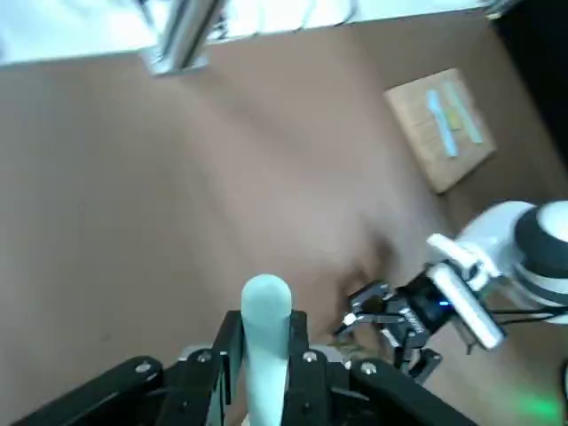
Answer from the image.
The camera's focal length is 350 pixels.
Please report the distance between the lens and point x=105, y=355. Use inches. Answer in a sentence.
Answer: Point x=105, y=355 has a depth from the camera of 13.4 inches.
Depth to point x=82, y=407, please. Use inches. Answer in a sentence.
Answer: Seen from the camera, point x=82, y=407 lies at a depth of 3.4 inches.
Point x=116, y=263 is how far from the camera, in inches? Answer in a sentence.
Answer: The camera is separated from point x=116, y=263 by 14.5 inches.
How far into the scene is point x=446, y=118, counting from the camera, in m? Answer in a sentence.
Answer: From where the picture was taken, point x=446, y=118 is about 0.798 meters away.
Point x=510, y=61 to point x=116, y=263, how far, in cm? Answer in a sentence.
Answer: Point x=510, y=61 and point x=116, y=263 are 138.0 centimeters apart.
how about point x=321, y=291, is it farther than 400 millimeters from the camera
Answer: yes
